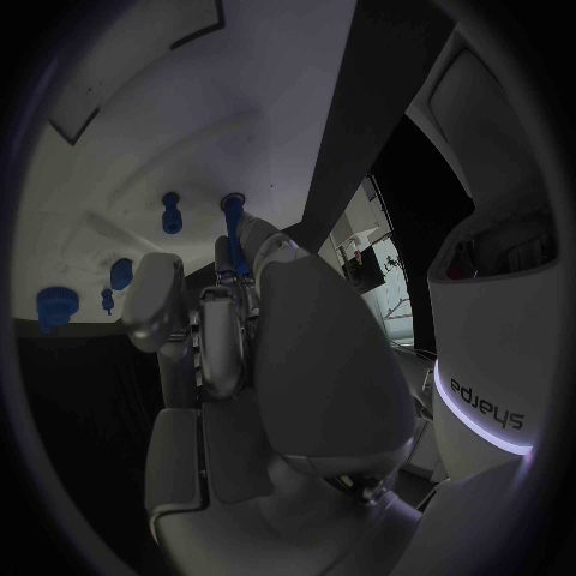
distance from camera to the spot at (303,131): 9.8 cm
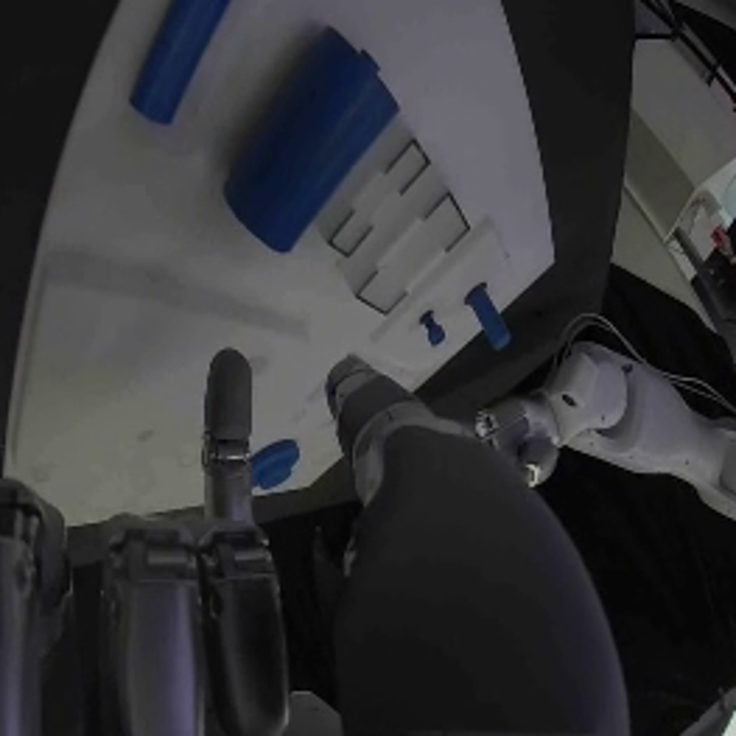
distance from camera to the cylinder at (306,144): 11.6 cm
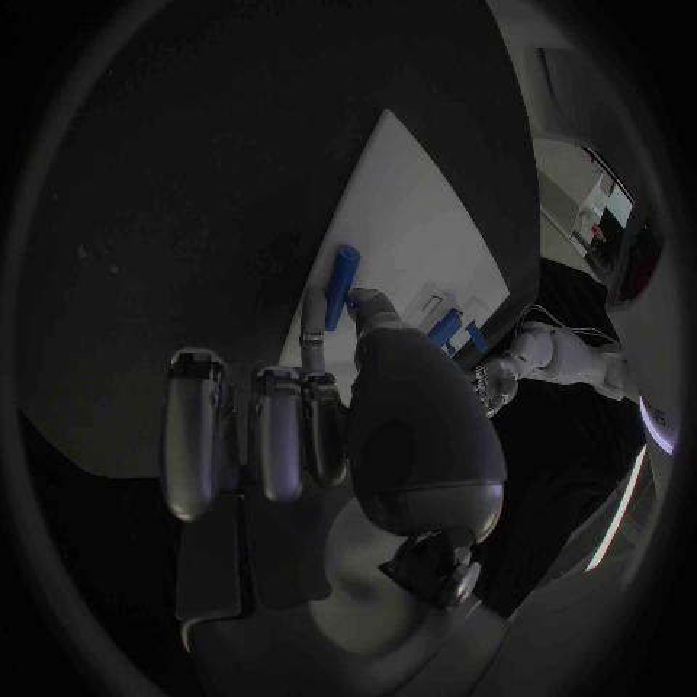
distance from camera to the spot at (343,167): 8.8 cm
